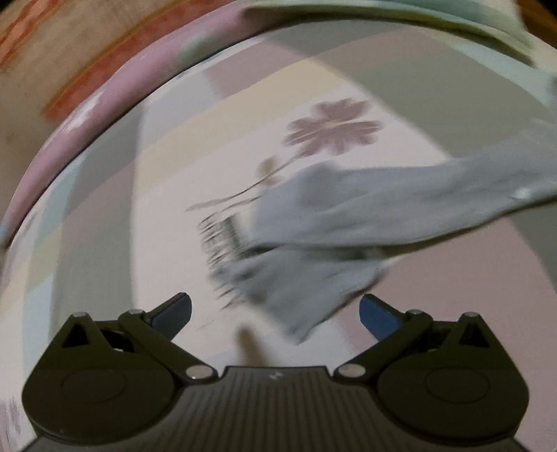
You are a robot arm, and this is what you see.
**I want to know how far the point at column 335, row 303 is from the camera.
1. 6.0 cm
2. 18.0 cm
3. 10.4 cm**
2. 18.0 cm

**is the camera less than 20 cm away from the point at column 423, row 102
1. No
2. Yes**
1. No

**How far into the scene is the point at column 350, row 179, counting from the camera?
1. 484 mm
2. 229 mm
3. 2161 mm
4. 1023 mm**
2. 229 mm

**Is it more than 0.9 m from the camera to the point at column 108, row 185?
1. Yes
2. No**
2. No

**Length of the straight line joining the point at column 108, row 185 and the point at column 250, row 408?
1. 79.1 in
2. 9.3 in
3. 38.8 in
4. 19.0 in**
4. 19.0 in

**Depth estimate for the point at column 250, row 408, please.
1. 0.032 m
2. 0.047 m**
2. 0.047 m

